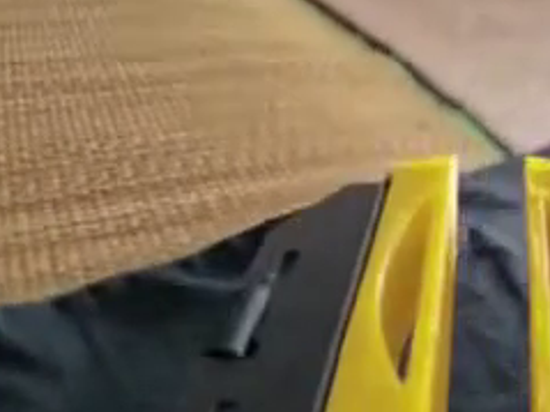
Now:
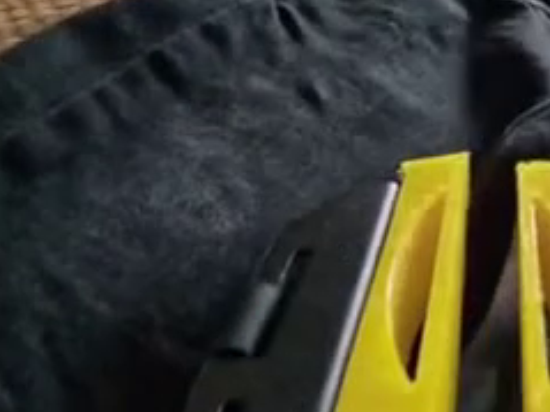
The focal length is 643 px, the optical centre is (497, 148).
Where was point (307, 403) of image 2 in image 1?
on the gripper
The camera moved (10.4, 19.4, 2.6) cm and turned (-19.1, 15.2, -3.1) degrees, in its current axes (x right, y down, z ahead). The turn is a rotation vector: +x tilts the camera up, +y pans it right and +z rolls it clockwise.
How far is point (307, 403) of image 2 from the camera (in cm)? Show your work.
Match in image 1: it moves with the camera, so can't triangulate
Estimated depth ~ 7.3 cm
